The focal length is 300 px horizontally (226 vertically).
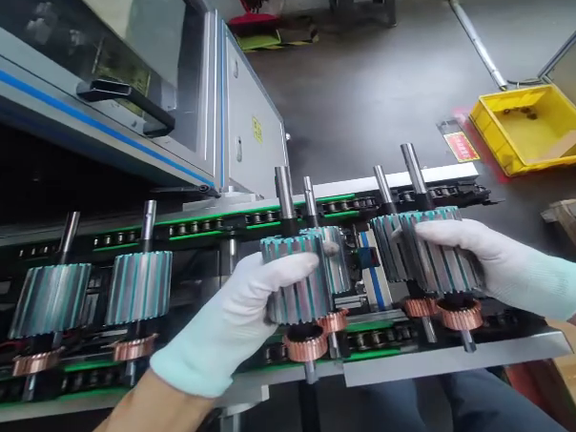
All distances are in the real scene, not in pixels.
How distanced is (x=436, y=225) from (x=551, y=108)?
1.454m

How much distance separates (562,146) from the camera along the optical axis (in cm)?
103.1

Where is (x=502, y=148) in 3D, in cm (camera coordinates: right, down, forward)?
(92.6, -37.3, 111.0)

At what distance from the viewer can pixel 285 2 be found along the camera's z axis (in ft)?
5.019

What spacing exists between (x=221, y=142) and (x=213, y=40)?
0.352 m

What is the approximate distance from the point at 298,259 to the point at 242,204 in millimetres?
248

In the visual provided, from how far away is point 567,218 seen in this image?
0.943m

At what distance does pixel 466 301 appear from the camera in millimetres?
256

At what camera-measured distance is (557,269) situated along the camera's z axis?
0.204m

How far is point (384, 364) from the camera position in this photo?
34.4 cm

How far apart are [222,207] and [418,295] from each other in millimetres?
294

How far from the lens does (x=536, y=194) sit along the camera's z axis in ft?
3.682

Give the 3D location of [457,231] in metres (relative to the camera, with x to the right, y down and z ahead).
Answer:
(0.125, 0.016, 0.211)

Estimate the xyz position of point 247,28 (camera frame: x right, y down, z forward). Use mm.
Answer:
(-257, -1463, 1568)

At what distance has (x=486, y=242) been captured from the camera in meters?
0.209

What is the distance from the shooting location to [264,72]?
175.5 cm

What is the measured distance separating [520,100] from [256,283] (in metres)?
1.575
